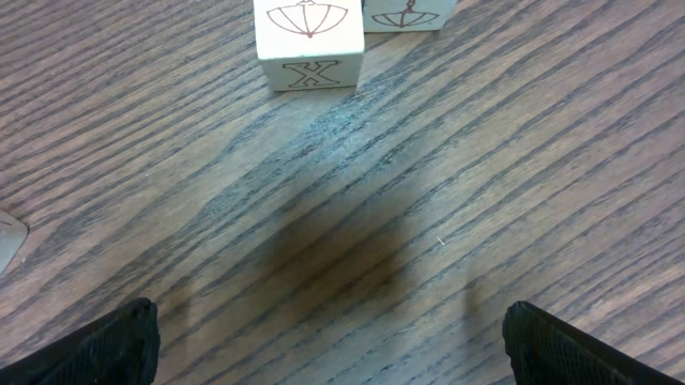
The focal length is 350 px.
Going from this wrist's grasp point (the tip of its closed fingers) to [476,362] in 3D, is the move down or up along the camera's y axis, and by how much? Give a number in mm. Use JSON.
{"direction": "down", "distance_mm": 26}

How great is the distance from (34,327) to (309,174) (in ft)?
0.35

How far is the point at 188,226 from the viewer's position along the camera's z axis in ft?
0.40

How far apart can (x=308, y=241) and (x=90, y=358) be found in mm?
68

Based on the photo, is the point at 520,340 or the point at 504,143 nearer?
the point at 520,340

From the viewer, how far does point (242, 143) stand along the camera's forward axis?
4.82 inches

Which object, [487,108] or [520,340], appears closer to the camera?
[520,340]

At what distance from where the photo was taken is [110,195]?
4.75 inches

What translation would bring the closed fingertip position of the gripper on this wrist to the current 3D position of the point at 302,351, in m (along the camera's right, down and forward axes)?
(-0.013, 0.021, 0.025)

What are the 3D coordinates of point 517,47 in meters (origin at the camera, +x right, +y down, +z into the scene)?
(0.065, -0.053, 0.127)

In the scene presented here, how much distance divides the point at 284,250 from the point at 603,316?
116 mm

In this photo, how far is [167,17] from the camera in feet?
0.41

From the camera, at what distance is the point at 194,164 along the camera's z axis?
12.2 centimetres

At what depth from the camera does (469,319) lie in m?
0.12

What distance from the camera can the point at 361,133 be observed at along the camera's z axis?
0.405 ft

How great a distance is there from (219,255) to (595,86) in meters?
0.15

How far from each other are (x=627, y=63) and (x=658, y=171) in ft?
0.14

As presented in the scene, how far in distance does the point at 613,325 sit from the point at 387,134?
0.11 m

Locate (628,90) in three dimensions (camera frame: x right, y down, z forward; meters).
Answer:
(0.107, -0.037, 0.127)

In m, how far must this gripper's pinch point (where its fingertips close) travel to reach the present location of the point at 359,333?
0.03

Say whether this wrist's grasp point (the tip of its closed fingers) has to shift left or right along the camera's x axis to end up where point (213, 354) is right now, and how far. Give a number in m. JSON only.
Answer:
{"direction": "left", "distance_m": 0.043}

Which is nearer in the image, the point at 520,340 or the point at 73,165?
the point at 520,340

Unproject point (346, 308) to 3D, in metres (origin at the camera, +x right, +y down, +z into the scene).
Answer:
(0.002, 0.041, 0.121)

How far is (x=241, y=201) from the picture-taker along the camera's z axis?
0.12 meters

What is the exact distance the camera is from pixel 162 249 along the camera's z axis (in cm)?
12.0
